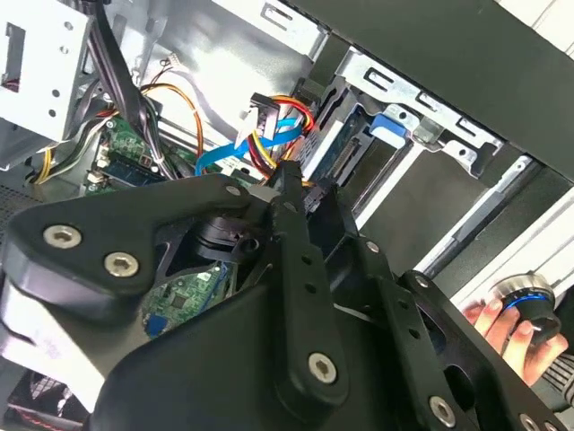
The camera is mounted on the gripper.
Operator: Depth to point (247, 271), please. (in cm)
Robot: about 10.9 cm
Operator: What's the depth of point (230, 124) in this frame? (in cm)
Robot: about 32.7 cm
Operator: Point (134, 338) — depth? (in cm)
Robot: about 6.7 cm
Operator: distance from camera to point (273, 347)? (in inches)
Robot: about 2.7 in
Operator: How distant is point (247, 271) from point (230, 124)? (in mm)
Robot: about 243 mm
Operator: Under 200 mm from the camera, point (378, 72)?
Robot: yes
